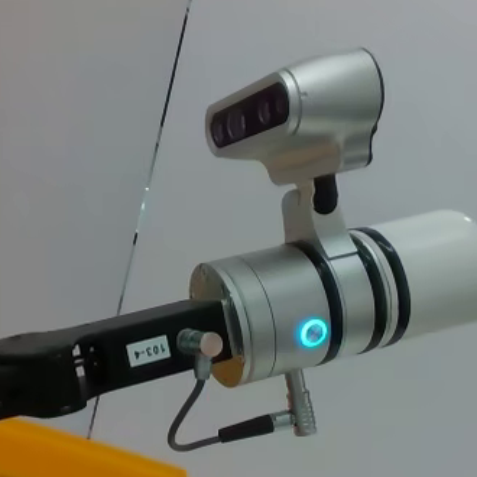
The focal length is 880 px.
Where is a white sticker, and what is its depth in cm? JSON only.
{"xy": [152, 350], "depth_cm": 38.4}
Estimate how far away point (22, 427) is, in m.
0.57
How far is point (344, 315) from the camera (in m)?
0.41
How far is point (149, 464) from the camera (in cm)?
54.4
